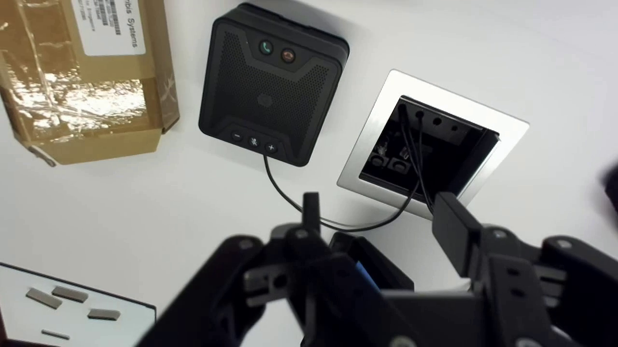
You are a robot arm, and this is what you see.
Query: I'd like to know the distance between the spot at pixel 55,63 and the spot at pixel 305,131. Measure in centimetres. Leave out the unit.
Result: 22.9
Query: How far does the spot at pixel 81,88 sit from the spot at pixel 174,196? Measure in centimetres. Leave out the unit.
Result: 21.4
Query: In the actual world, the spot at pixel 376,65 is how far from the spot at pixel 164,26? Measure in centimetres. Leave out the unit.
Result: 22.3
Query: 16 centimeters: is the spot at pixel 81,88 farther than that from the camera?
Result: yes
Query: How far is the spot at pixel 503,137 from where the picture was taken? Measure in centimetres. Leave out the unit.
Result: 39.6
